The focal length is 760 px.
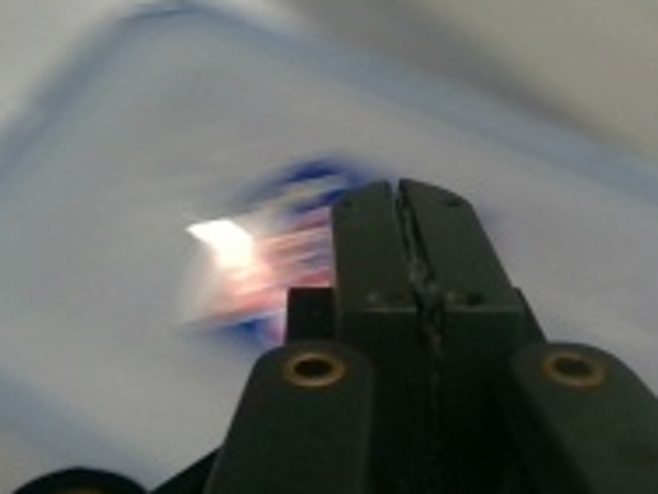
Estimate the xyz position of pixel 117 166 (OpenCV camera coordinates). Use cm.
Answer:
(-7.4, -2.8, 26.4)

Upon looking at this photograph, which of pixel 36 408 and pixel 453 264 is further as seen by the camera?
pixel 36 408

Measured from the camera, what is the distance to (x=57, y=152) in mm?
267

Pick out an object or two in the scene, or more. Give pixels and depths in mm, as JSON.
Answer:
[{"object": "lid", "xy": [47, 204], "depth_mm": 255}]

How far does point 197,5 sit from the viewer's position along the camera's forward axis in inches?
12.18

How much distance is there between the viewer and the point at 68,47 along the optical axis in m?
0.294

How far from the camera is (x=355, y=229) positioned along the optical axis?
0.103m

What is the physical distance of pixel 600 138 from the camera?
270mm

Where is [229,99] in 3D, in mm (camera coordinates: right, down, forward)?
(-37, -55, 283)

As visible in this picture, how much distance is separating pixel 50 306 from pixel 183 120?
0.272 ft

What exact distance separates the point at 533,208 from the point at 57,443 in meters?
0.166

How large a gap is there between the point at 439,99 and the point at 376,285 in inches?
8.27

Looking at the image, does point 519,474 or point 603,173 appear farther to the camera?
point 603,173

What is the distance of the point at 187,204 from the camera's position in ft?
0.844

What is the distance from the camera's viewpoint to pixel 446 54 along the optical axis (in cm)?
29.6

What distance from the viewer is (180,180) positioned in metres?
0.262

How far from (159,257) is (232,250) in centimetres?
2.4

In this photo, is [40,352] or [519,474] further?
[40,352]
